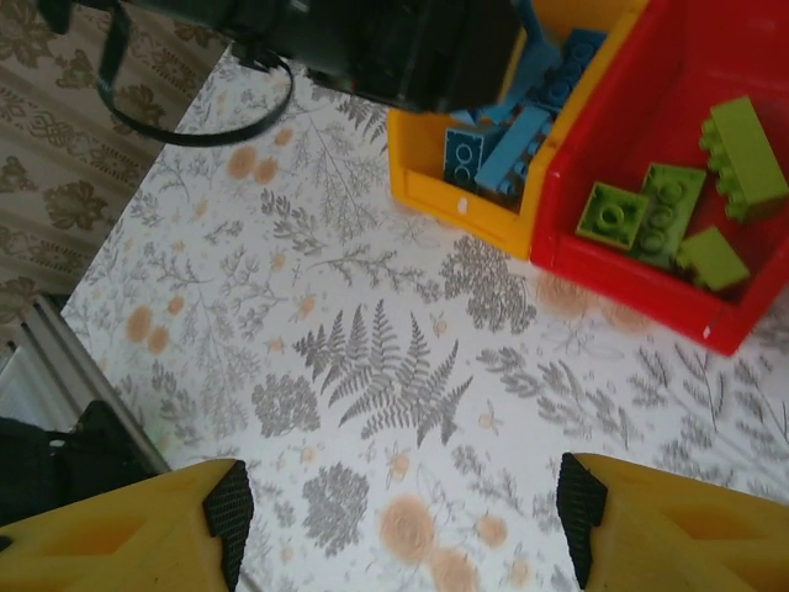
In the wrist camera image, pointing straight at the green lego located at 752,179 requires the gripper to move up.
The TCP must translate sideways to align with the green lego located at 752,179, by 0.19 metres to the right.
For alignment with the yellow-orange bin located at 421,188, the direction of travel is right.
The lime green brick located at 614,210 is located 0.24 metres from the end effector's fingertips.
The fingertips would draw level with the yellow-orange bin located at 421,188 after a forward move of 0.27 metres.
